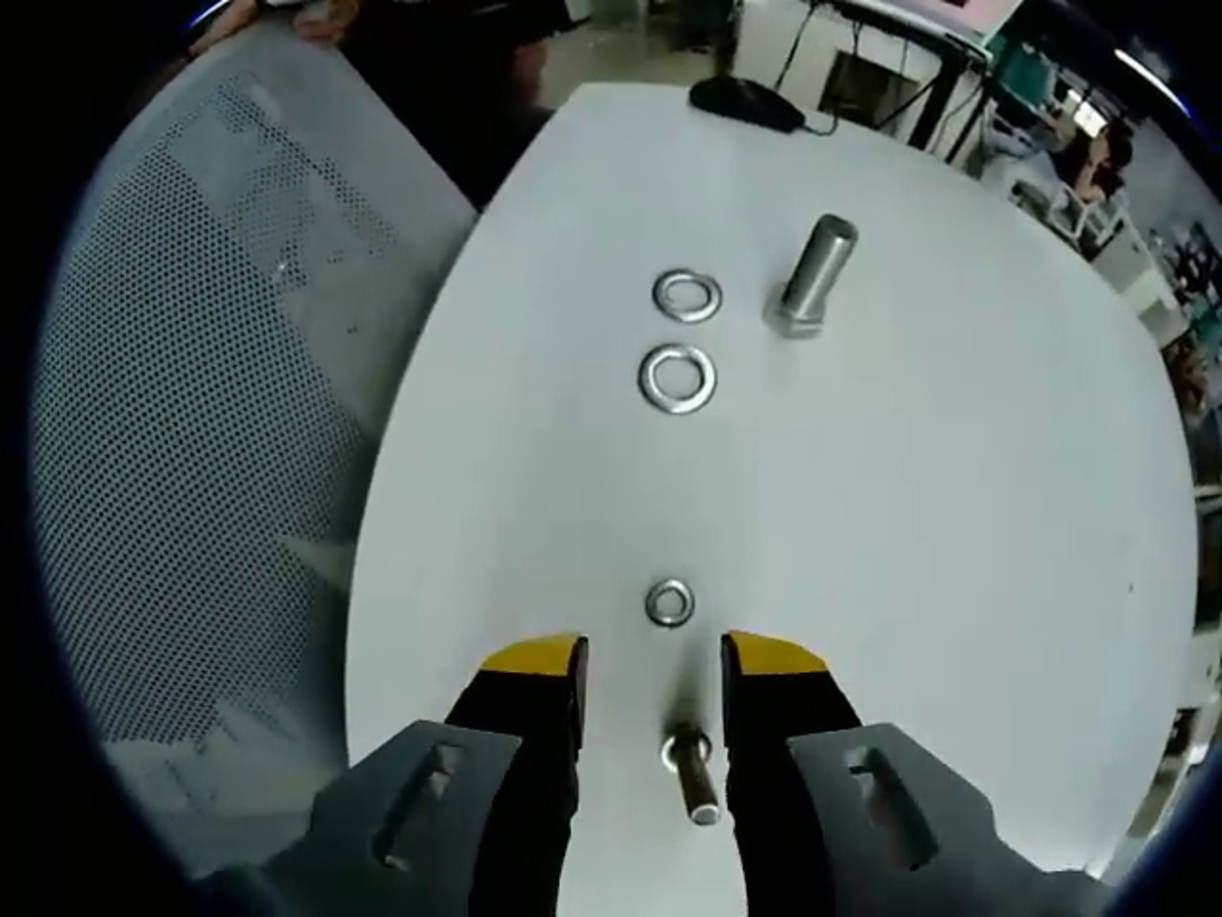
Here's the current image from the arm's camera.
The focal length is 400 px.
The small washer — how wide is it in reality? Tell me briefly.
Edge to edge, the small washer spans 2.0 centimeters.

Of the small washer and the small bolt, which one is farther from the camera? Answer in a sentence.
Of the small bolt and the small washer, the camera is farther from the small washer.

